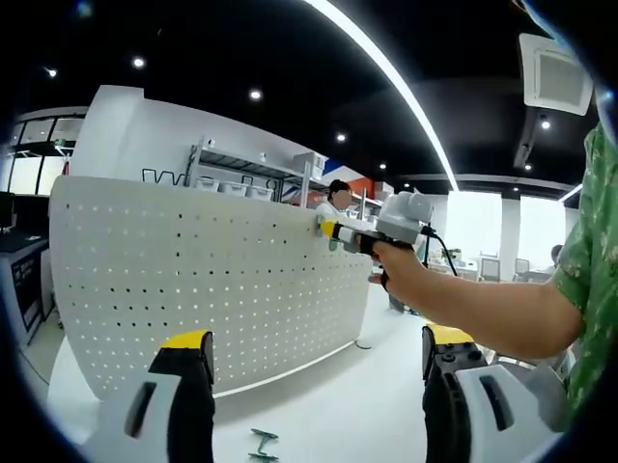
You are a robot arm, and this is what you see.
How much farther than point <455, 286> is point <281, 206> from the camera? Answer: around 134 millimetres
How far back from the lens is point <298, 166>? Answer: around 3085 millimetres
Point <403, 335> — depth? Answer: around 616 millimetres
Need depth of point <462, 152> from the camera. Answer: around 2991 millimetres
Depth to point <236, 154>, please. Answer: around 2062 millimetres
Estimate how far from the lens point <321, 384> is. Answer: around 365 millimetres
